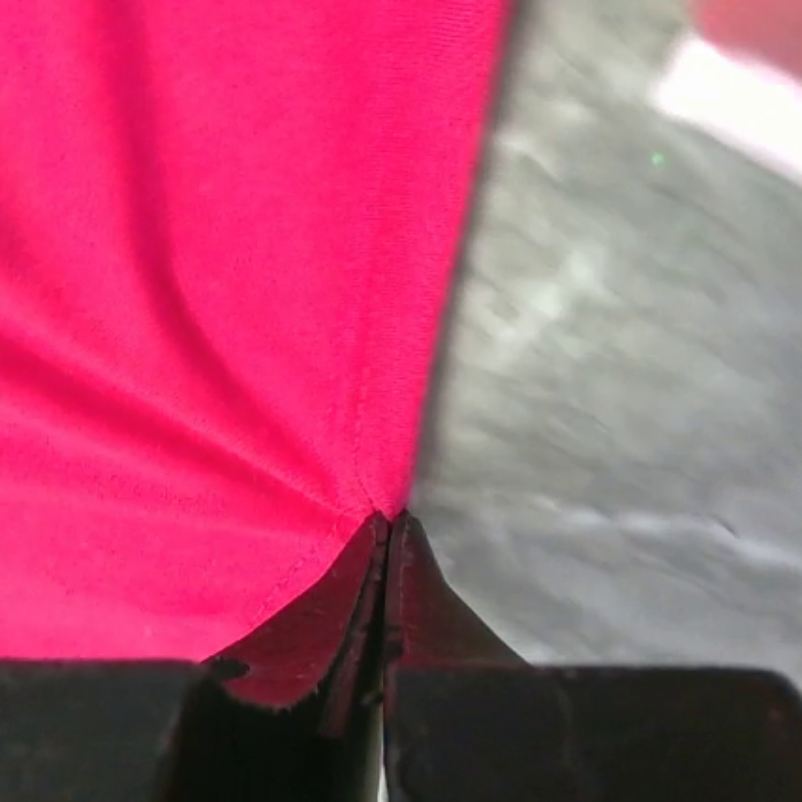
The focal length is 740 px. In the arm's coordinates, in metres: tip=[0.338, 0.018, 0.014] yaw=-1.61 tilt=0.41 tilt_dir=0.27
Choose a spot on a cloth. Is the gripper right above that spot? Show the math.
Cloth: at (130, 243)
Going straight down, the gripper lands at: (394, 527)
Error right in the picture ≈ -0.045 m
Error up in the picture ≈ 0.057 m
Picture right, in the arm's axes = (cos(yaw), sin(yaw)) = (cos(-1.61), sin(-1.61)) = (-0.039, -0.999)
Picture up, in the arm's axes = (-sin(yaw), cos(yaw)) = (0.999, -0.039)
Move = error right × picture right + error up × picture up = -0.045 × (-0.039, -0.999) + 0.057 × (0.999, -0.039) = (0.059, 0.043) m
New position = tip + move = (0.338, 0.018) + (0.059, 0.043) = (0.397, 0.061) m
Distance to move = √(0.059² + 0.043²) = 0.073 m
Lined up (within 0.02 m)? 0.073 ≥ 0.02, so no
